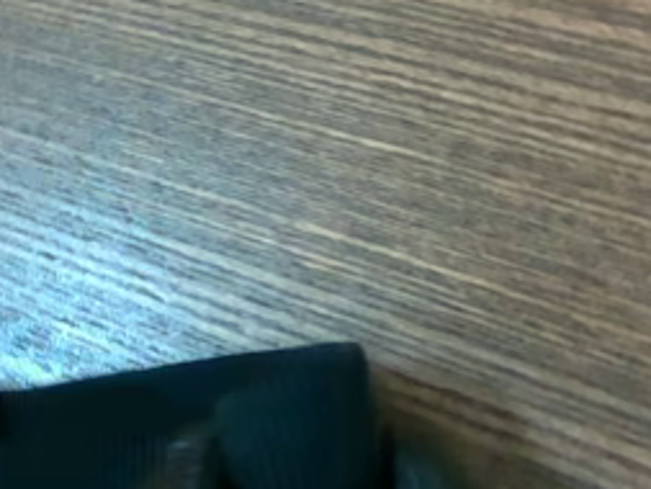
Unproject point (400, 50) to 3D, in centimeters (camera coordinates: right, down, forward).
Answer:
(1.1, -3.0, 12.6)

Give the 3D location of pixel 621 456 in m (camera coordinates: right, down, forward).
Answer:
(0.036, 0.025, 0.103)

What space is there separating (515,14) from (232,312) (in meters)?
0.061

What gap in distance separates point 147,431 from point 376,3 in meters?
0.072

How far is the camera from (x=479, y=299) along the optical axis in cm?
11.2

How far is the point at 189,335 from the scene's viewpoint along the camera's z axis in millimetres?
121

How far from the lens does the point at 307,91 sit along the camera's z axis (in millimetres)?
128

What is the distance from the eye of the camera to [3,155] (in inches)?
5.41

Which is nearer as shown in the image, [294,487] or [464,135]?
[294,487]

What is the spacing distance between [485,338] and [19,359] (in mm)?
68

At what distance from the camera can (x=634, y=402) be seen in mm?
104

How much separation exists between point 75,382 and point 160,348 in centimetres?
1.3

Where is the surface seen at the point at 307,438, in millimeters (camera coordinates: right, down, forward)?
(-2, 22, 99)

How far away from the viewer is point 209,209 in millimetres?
126

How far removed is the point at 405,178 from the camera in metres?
0.119

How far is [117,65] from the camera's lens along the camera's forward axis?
13.7 cm

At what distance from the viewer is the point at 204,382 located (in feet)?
0.376

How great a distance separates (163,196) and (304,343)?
1.28 inches

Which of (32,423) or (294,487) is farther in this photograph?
(32,423)

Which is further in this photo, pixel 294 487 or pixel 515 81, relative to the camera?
pixel 515 81

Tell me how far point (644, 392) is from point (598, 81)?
1.69 inches
